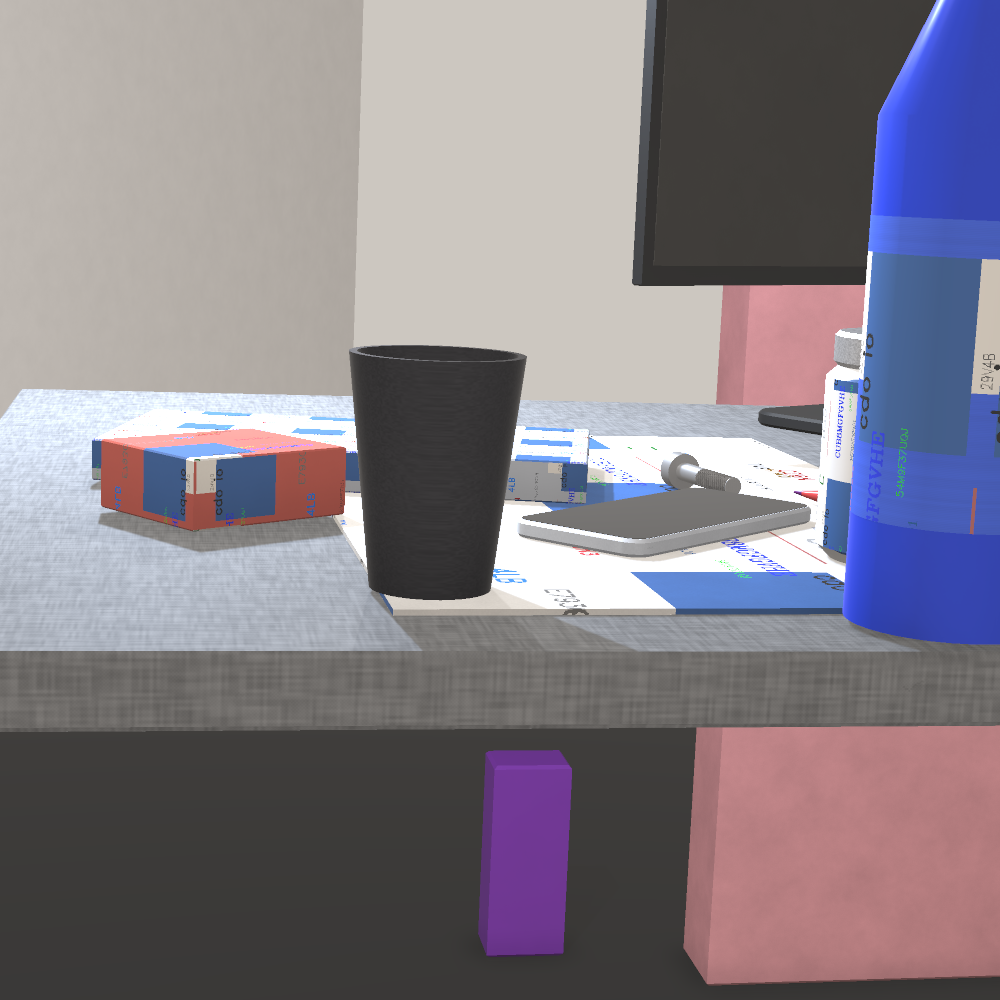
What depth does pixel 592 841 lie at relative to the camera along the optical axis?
2.790 m

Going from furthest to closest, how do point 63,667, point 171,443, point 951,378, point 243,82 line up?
point 243,82, point 171,443, point 951,378, point 63,667

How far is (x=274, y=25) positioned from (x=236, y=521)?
182.12 inches

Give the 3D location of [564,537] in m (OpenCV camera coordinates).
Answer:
(0.028, 0.016, 0.841)

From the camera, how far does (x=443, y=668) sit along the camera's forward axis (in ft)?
2.146

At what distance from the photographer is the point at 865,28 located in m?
1.223

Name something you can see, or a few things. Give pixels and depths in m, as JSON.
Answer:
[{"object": "phone", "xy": [663, 521], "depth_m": 0.867}, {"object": "box", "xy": [222, 478], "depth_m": 0.845}]

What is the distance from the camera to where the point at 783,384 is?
2186 mm

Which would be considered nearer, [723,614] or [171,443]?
[723,614]

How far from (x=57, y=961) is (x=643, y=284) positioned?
4.859 feet

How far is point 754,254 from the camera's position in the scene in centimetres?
118.6

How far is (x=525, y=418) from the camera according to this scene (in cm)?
131.3

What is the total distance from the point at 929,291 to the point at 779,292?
151.1 centimetres

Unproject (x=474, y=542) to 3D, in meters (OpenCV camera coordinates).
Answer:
(-0.010, 0.016, 0.723)

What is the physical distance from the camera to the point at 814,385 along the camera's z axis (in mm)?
2192

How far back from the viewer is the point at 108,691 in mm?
637

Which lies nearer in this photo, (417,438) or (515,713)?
(515,713)

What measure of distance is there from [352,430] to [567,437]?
0.117 metres
